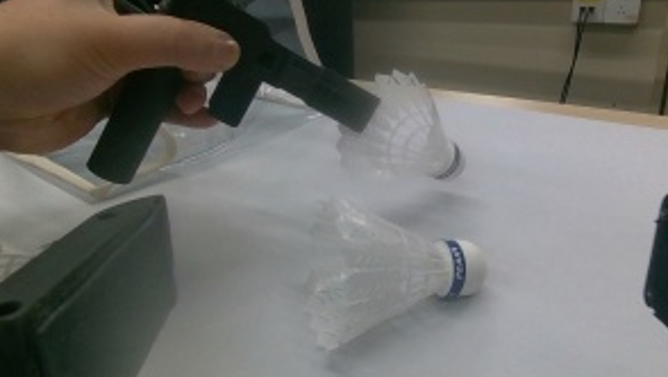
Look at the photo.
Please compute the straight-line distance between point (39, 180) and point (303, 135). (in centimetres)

approx. 21.5 centimetres

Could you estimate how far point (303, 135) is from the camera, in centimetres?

approx. 44.8 centimetres

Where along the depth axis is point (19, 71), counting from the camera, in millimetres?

approx. 209 millimetres

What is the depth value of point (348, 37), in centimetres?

approx. 145.0 centimetres

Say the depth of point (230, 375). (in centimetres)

approx. 19.8 centimetres

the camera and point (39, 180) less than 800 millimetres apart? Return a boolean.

true

